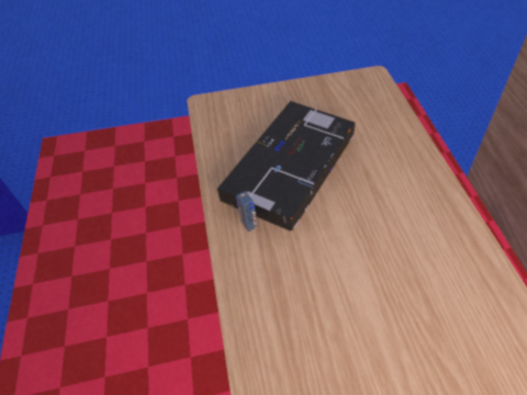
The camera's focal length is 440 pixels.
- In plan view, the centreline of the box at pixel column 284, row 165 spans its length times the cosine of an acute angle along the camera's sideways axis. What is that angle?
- Approx. 60 degrees.
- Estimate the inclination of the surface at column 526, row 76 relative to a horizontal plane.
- Approx. 90 degrees.
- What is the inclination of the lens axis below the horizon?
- Approx. 50 degrees.
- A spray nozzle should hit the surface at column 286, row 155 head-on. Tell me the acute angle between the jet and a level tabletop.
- Approx. 90 degrees.
